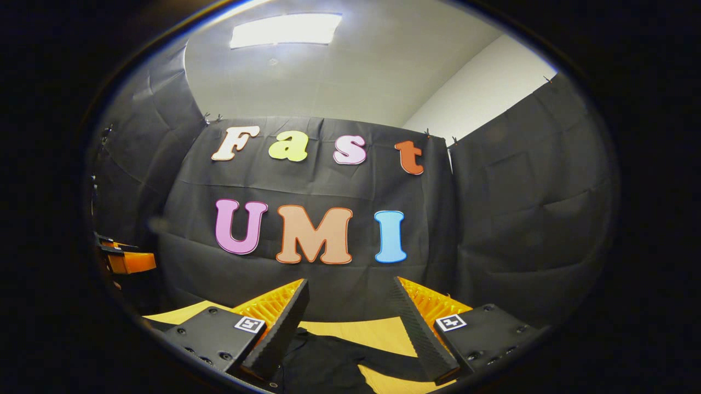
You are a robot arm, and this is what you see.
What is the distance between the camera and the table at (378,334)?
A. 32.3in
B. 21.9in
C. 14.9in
B

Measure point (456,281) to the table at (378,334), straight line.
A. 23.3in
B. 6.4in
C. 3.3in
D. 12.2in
A

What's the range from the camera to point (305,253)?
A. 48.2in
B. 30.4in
B

